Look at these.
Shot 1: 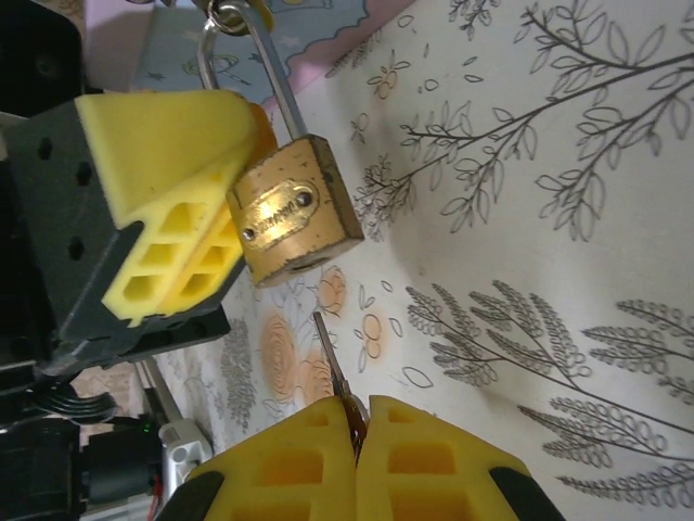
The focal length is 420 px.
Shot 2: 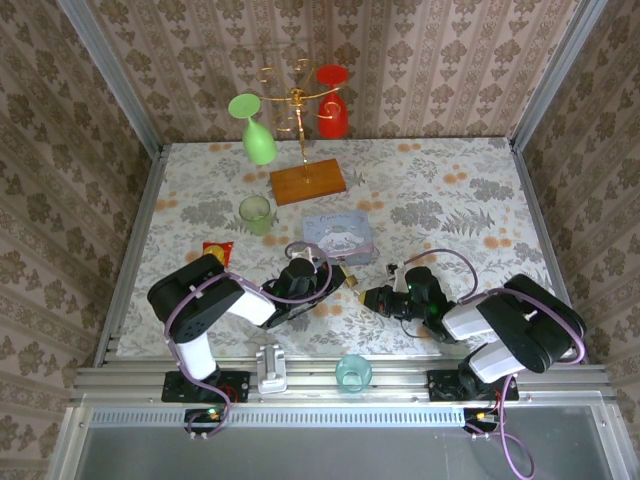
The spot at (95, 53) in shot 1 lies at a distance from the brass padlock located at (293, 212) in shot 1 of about 10.3 centimetres.
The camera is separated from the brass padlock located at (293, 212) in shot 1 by 9.5 centimetres.
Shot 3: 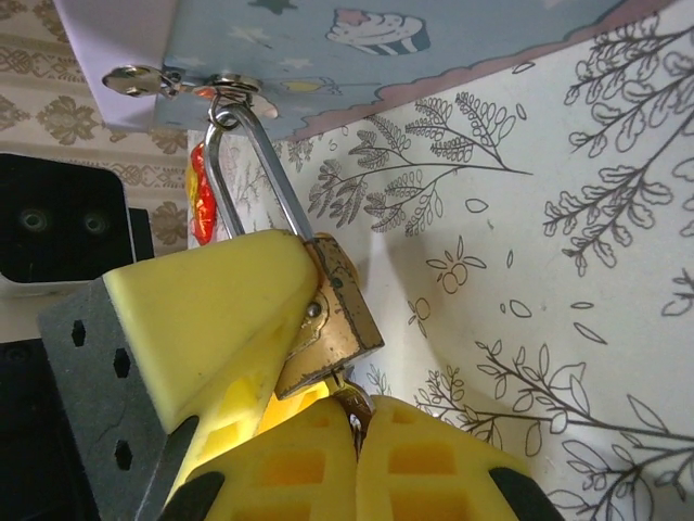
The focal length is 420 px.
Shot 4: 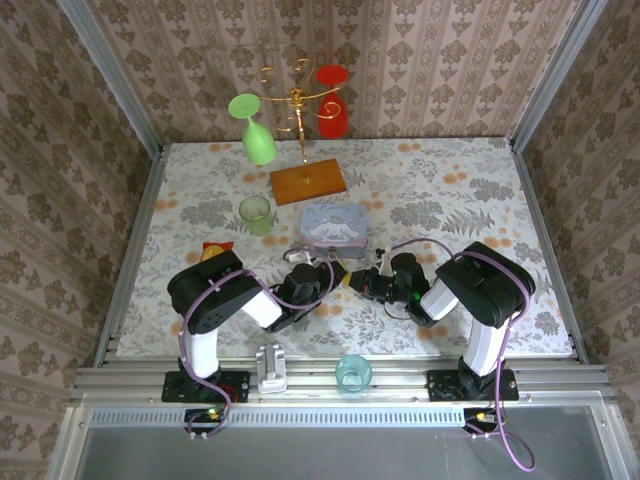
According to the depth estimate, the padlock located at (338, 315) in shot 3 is 8.5 centimetres from the camera.
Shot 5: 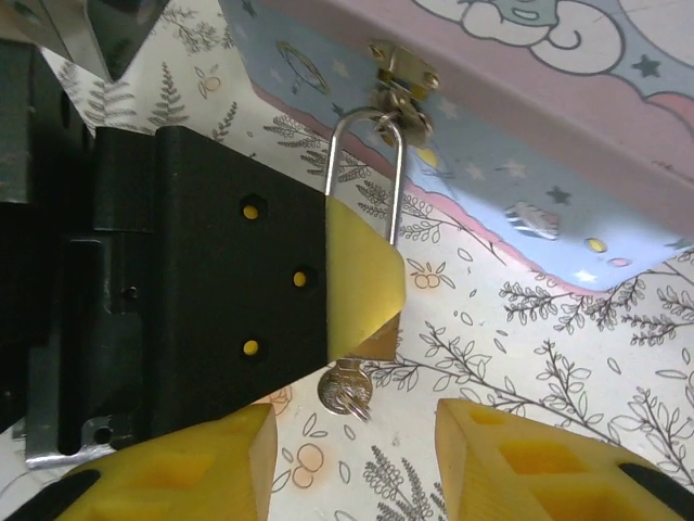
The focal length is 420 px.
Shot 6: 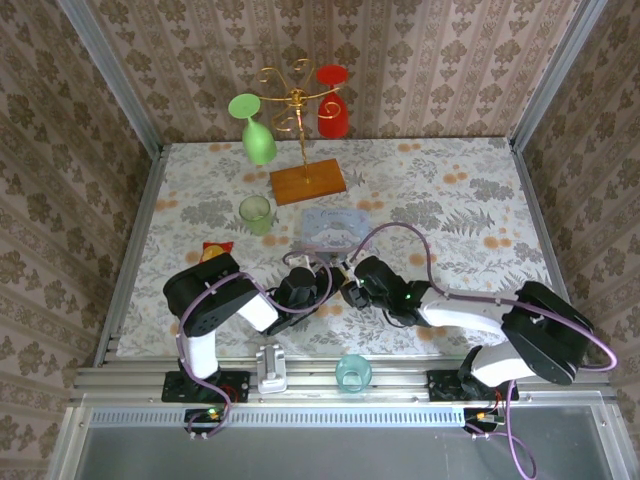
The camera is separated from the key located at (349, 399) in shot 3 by 8.7 centimetres.
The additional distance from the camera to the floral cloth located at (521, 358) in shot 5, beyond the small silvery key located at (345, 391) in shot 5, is 2.4 centimetres.
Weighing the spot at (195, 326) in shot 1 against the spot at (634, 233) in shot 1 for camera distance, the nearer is the spot at (634, 233) in shot 1.
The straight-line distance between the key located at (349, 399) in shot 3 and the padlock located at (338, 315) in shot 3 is 1.8 centimetres.
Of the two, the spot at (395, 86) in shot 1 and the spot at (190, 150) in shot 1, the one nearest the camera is the spot at (190, 150) in shot 1.
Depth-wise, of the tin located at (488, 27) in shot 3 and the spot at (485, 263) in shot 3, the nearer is the tin located at (488, 27) in shot 3.
